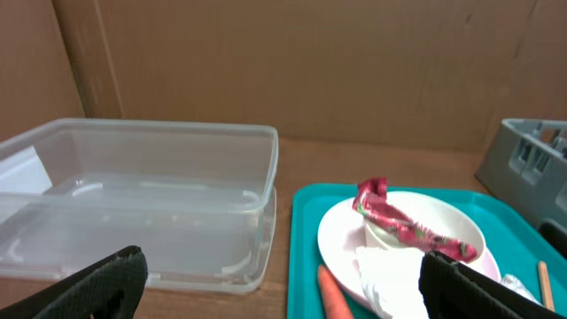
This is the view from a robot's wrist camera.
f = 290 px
Question: Need the camera-distance difference: the spot at pixel [51, 139] minus the spot at pixel [166, 254].
(a) 0.091 m
(b) 0.056 m
(c) 0.021 m
(d) 0.034 m
Answer: a

Question: Need the camera-distance difference: the spot at pixel [548, 92] minus the spot at pixel [211, 292].
(a) 0.152 m
(b) 0.244 m
Answer: b

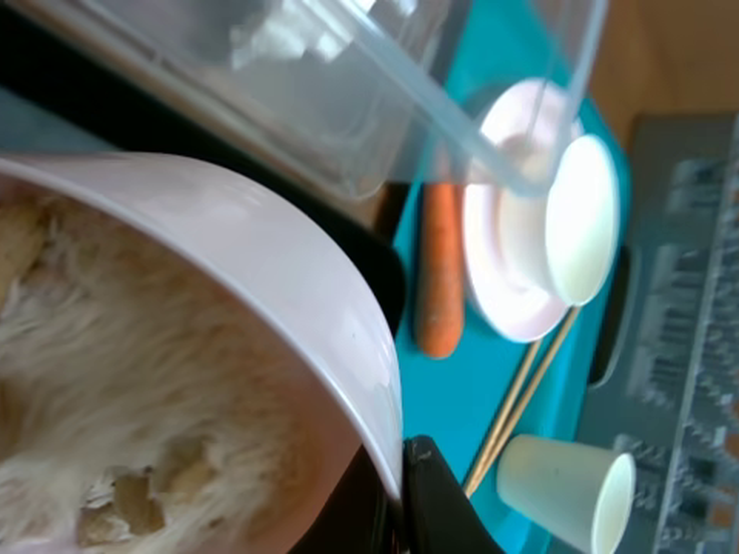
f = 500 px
Question: Need the camera-distance difference: the spot at pixel [547, 248] minus the spot at pixel [148, 42].
(a) 0.408 m
(b) 0.067 m
(c) 0.123 m
(d) 0.224 m
Answer: c

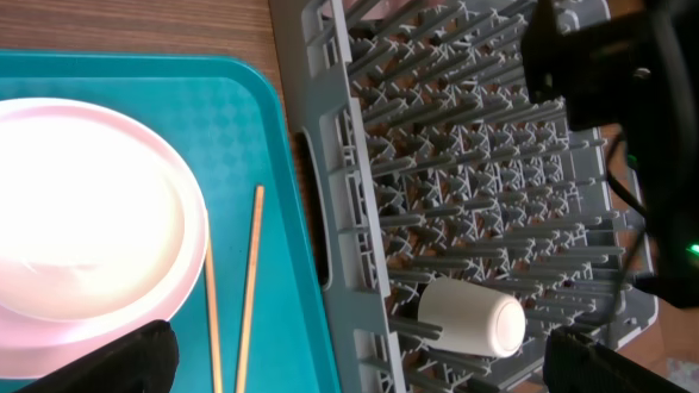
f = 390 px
Question: Need the camera-distance difference: the spot at pixel [562, 210] minus the spot at pixel [29, 256].
(a) 0.687 m
(b) 0.317 m
(c) 1.489 m
Answer: b

